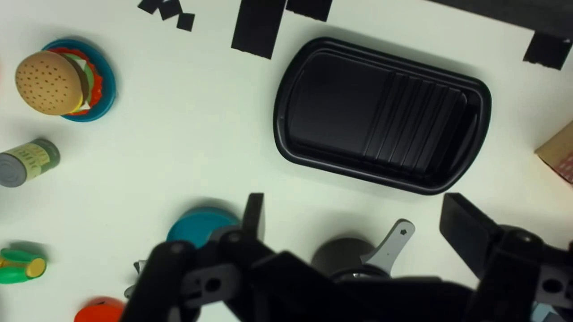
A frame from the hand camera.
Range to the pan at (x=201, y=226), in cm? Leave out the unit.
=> 46.6
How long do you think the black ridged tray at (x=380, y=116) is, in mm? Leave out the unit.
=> 256
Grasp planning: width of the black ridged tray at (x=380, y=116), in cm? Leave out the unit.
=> 15.3
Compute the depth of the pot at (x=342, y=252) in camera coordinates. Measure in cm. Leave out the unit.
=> 43.7
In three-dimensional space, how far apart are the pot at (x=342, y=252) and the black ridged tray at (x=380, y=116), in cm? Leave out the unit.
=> 18.5
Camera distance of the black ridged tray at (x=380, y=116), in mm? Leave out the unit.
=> 415
